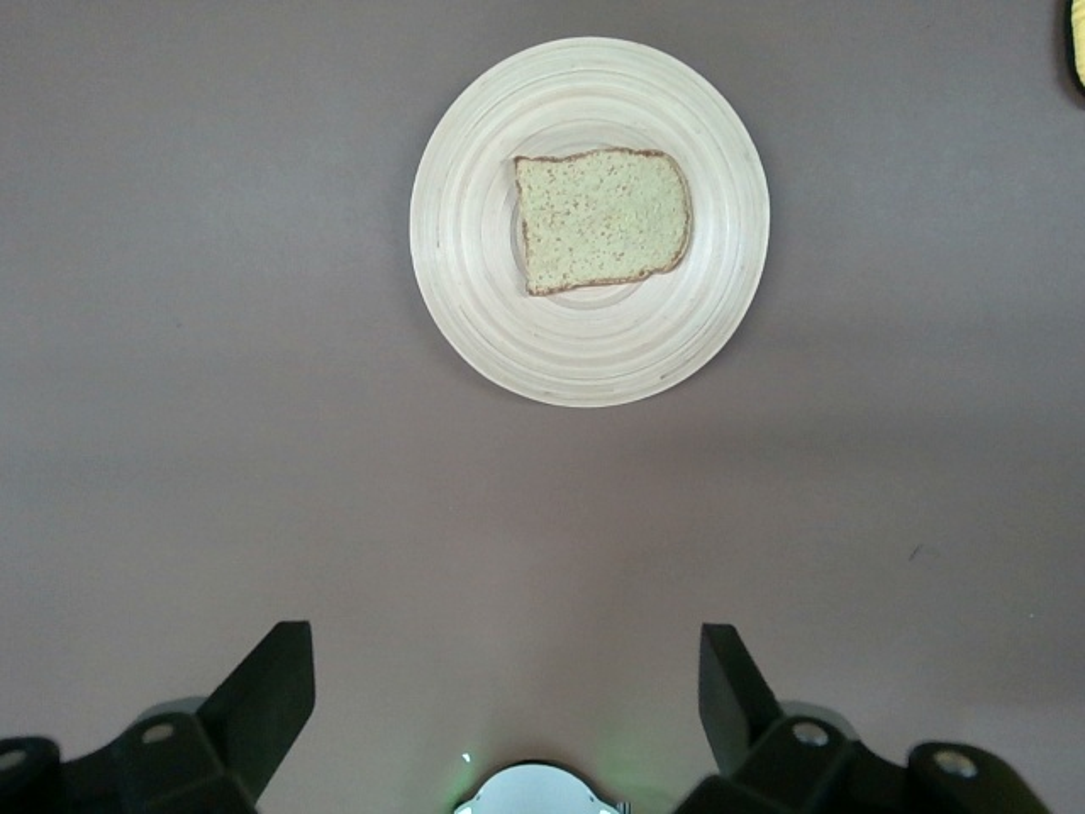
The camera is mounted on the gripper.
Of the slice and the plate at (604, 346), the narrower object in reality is the slice.
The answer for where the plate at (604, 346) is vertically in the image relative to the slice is down.
